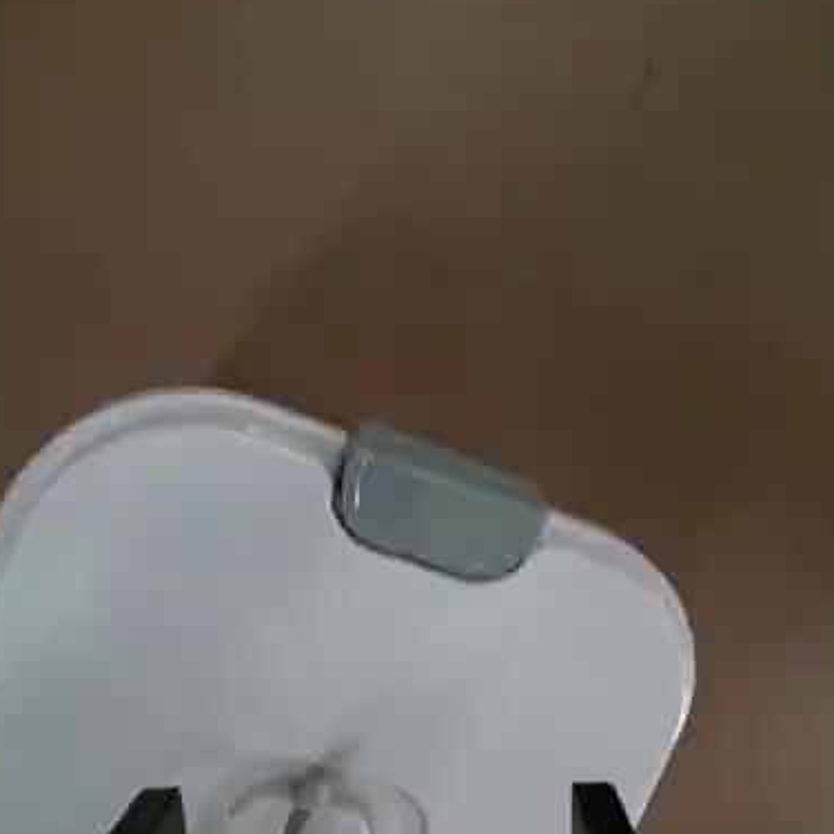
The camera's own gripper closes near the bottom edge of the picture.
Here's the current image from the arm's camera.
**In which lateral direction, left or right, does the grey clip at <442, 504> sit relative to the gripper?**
right

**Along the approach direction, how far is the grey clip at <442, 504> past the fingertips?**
10.9 cm

